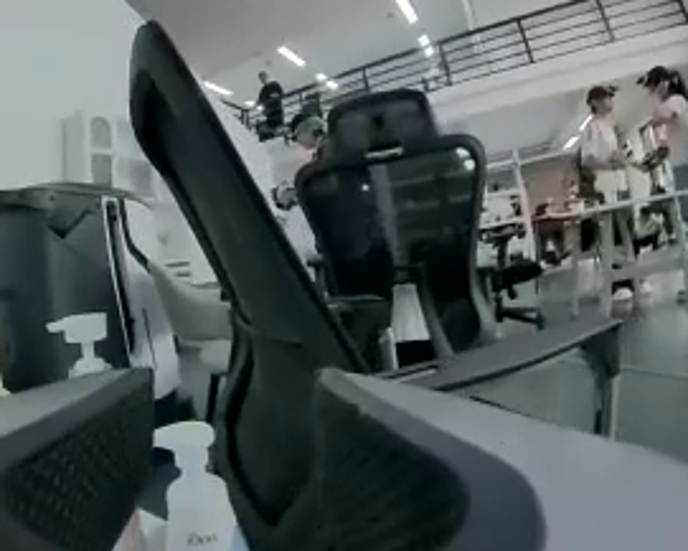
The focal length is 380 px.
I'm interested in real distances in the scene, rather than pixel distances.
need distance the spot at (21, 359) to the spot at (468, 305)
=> Just about 1.297 meters.
